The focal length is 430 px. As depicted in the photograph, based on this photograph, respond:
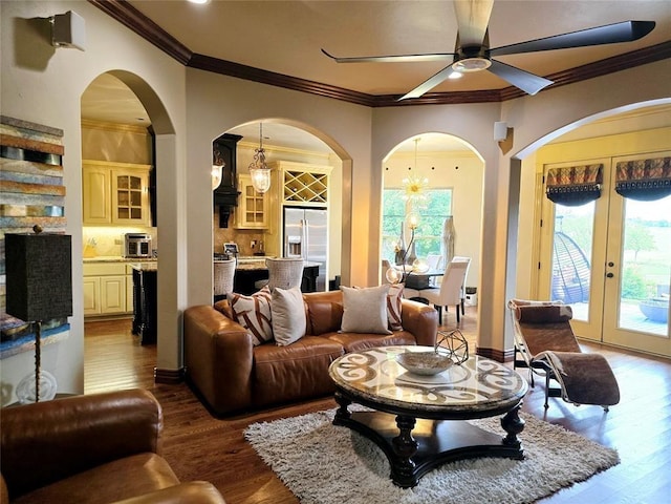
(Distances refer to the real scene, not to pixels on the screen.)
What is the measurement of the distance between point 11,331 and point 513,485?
2.79m

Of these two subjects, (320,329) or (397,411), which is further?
(320,329)

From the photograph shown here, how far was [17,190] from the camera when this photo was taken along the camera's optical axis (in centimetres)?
213

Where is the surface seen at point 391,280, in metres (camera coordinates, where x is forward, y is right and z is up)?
(6.05, 0.80, -0.41)

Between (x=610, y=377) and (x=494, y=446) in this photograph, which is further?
(x=610, y=377)

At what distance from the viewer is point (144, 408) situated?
1.90 m

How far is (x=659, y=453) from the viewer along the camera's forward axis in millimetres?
2881

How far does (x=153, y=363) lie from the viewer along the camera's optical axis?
14.8 ft

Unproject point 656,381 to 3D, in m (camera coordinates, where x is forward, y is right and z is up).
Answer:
(4.30, 3.25, -1.31)

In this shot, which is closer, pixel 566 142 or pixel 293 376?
pixel 293 376

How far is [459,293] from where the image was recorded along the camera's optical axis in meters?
6.47

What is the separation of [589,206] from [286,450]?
17.4ft

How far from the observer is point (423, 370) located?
2721mm

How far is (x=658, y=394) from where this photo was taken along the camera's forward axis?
3.95 meters

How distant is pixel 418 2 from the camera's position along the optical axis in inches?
113

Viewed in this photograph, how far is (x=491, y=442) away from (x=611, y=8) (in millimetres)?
3042

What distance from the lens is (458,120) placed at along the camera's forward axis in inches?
194

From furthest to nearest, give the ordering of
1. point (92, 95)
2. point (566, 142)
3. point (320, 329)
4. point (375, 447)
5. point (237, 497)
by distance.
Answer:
point (566, 142), point (92, 95), point (320, 329), point (375, 447), point (237, 497)

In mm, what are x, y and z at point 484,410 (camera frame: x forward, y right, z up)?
(2393, 840, -888)

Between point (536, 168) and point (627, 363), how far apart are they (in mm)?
2974

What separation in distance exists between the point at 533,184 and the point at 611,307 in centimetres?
201

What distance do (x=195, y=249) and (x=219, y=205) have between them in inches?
134

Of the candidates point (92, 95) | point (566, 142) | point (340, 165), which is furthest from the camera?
point (340, 165)
